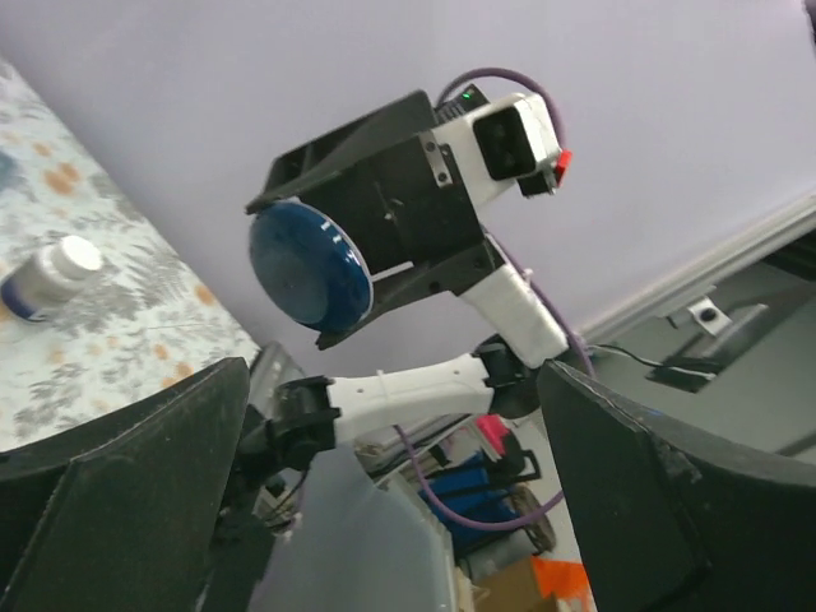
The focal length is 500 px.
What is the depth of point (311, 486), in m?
0.733
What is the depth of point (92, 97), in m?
0.722
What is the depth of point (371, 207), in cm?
31.6
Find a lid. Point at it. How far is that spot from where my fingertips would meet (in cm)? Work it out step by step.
Where the fingertips would meet: pixel (393, 371), depth: about 14.9 cm
Lid: pixel (74, 255), depth: about 44.7 cm
Forward = object depth - fingertip depth = 44.7 - 14.9 = 29.8 cm
Right of the fingertips: about -29.1 cm
Down from the fingertips: about -6.8 cm
Straight-line distance = sqrt(forward^2 + right^2 + down^2) = sqrt(29.8^2 + (-29.1)^2 + (-6.8)^2) = 42.2 cm
